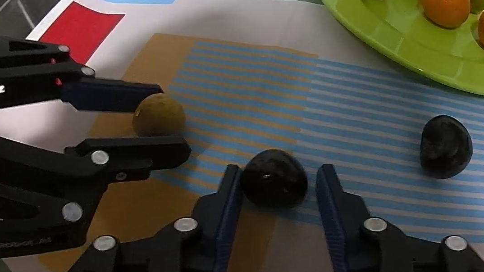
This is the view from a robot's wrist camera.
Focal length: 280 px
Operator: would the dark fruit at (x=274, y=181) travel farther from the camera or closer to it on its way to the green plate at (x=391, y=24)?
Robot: farther
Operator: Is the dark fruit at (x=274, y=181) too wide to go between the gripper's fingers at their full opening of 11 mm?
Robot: yes
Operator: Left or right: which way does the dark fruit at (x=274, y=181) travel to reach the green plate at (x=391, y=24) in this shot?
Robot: right
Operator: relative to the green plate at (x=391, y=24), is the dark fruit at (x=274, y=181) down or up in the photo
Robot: down
